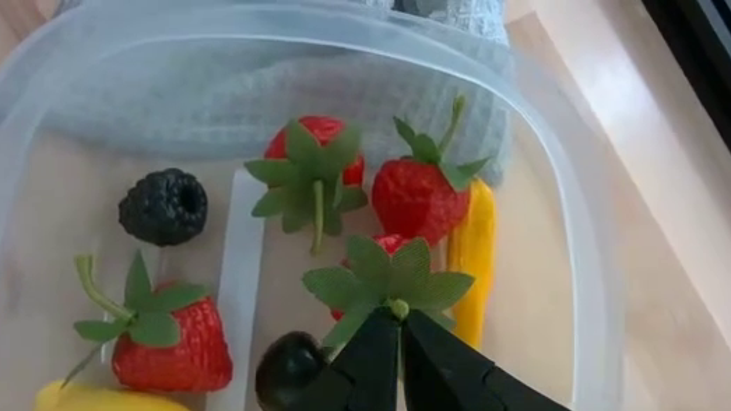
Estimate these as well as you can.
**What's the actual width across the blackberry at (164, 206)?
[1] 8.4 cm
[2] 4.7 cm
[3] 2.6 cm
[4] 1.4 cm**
3

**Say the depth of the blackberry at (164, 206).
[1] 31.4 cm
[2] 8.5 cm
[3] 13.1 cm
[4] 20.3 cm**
3

